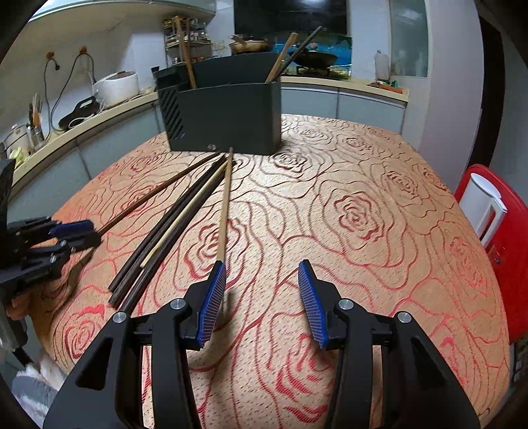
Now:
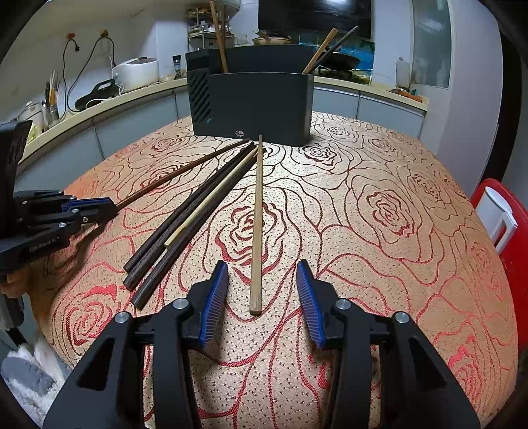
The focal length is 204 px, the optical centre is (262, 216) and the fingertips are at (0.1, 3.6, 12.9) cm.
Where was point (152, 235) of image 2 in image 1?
[131, 257]
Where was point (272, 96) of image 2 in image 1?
[238, 108]
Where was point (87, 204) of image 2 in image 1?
[74, 233]
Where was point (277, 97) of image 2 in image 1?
[243, 109]
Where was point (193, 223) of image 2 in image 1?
[166, 243]
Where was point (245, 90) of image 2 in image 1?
[212, 105]
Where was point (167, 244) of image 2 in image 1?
[143, 265]
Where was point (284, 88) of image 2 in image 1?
[248, 99]
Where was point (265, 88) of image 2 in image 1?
[231, 101]
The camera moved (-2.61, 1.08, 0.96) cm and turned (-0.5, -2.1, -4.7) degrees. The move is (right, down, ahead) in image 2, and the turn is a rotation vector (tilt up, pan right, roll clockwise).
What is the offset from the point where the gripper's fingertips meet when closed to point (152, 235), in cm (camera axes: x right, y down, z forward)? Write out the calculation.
Same point in image 1: (131, 257)
Lens distortion: too large to triangulate
Estimated depth ≈ 14.6 cm
Right of the camera ≈ -8.8 cm
Down from the camera ≈ 1.5 cm
Offset = (right, down, depth) - fingertips = (-8.8, 1.5, 14.6) - (0.1, 3.6, 12.9) = (-8.9, -2.1, 1.7) cm
Between the fingers? no
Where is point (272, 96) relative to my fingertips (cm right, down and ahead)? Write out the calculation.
Same point in image 1: (238, 108)
Lens distortion: too large to triangulate
Estimated depth ≈ 25.8 cm
Right of the camera ≈ 1.5 cm
Down from the camera ≈ -17.4 cm
Offset = (right, down, depth) - fingertips = (1.5, -17.4, 25.8) - (0.1, 3.6, 12.9) = (1.4, -21.0, 12.9) cm
Between the fingers? no
